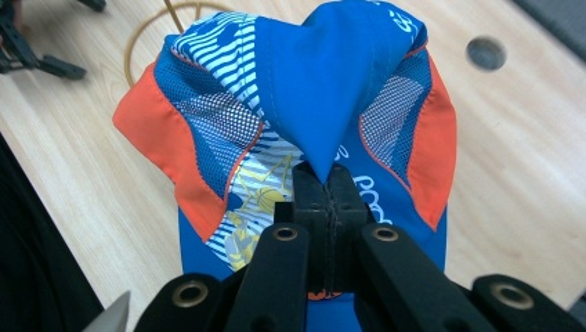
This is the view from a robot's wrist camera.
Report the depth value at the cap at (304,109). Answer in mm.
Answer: 106
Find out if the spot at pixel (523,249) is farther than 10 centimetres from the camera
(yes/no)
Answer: Yes.
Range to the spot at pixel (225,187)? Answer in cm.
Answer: 13.7
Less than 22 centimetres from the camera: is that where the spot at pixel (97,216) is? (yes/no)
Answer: No.
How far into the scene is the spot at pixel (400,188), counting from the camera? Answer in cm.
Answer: 13.8
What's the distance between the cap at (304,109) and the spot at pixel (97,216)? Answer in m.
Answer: 0.296
